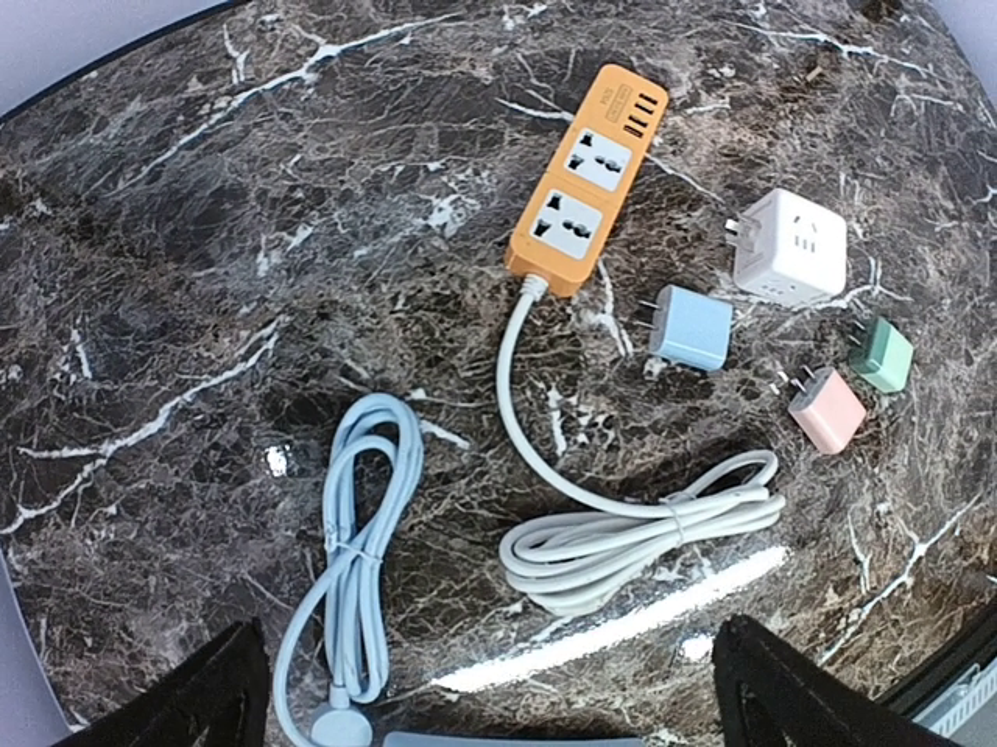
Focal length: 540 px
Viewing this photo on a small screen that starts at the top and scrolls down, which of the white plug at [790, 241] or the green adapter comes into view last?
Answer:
the green adapter
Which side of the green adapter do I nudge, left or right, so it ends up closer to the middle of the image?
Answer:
right
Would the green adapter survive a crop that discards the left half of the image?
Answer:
yes
